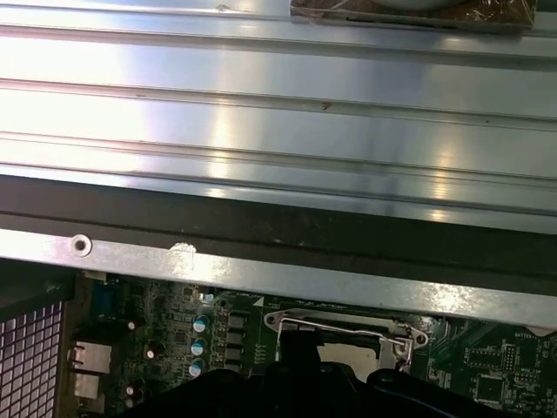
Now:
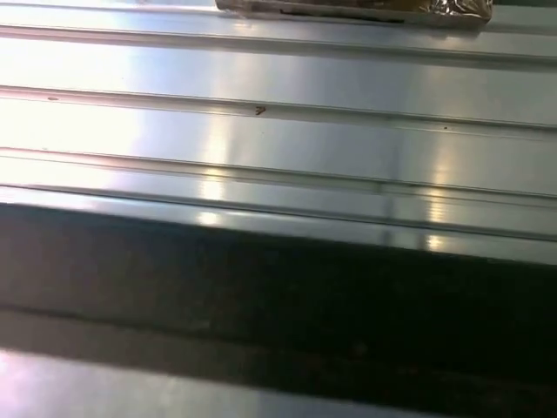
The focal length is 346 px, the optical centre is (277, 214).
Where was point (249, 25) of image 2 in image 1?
[318, 30]
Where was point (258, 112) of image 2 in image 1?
[324, 108]
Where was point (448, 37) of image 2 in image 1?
[494, 41]
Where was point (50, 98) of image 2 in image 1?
[137, 95]
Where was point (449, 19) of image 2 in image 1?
[496, 26]
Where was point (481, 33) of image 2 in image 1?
[523, 38]
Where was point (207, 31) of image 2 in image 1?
[280, 35]
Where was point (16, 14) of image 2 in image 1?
[107, 20]
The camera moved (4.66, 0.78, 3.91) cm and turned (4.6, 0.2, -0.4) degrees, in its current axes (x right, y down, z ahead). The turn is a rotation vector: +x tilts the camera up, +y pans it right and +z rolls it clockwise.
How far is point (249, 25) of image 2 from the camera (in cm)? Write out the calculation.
In image 1: (318, 30)
Lens distortion: small
Corrected for the turn = (318, 30) rotated by (-4.6, -0.2, 0.4) degrees = (316, 65)
Parallax in x = 316 - 249 = 67 px
Pixels from centre = 316 - 277 = 39 px
Depth = (focal length * move right - pixels from centre * move ahead) / parallax = (346 * 4.66 - 39 * 3.91) / 67 = (1612.36 - 152.49) / 67 = 1459.87 / 67 = 21.8 cm
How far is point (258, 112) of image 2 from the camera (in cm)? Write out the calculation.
In image 1: (324, 108)
Lens distortion: small
Corrected for the turn = (324, 108) rotated by (-4.6, -0.2, 0.4) degrees = (322, 138)
Parallax in x = 322 - 258 = 64 px
Pixels from centre = 322 - 277 = 45 px
Depth = (focal length * move right - pixels from centre * move ahead) / parallax = (346 * 4.66 - 45 * 3.91) / 64 = (1612.36 - 175.95) / 64 = 1436.41 / 64 = 22.4 cm
